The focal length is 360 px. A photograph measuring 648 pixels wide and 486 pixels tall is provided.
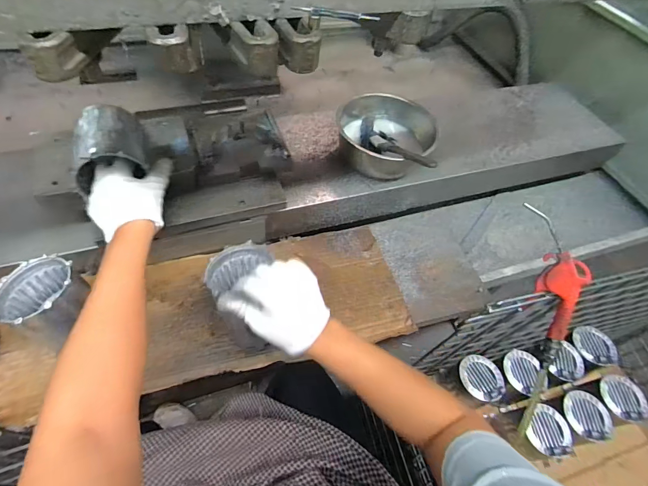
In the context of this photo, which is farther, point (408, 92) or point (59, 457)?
point (408, 92)

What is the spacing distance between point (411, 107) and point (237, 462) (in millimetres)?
698

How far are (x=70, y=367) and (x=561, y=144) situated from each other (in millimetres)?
923

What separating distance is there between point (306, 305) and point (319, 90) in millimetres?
832

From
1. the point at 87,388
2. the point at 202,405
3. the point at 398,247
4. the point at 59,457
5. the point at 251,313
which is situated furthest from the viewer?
the point at 202,405

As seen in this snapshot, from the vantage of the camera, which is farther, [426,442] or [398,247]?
[398,247]

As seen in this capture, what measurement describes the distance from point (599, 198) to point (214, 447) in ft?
3.458

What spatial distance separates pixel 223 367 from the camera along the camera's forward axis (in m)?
0.510

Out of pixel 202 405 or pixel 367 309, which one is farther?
pixel 202 405

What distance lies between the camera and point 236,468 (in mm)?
578

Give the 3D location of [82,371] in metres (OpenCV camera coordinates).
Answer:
(-0.222, 0.118, 0.319)

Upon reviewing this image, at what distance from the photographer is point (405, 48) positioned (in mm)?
1177

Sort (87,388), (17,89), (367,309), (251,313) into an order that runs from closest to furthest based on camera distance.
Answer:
(87,388) < (251,313) < (367,309) < (17,89)

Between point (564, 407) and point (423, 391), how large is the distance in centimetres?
48.7

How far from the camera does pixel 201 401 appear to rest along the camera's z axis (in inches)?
44.66

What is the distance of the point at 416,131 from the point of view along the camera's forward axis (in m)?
0.697

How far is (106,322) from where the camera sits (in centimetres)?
35.4

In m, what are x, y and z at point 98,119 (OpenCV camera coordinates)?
(-0.306, -0.168, 0.467)

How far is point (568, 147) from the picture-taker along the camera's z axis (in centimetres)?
76.9

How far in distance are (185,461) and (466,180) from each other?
29.88 inches

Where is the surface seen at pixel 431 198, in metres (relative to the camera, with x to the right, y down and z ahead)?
(0.228, -0.096, 0.772)

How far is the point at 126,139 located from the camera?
0.481 metres

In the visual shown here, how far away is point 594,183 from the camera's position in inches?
37.16
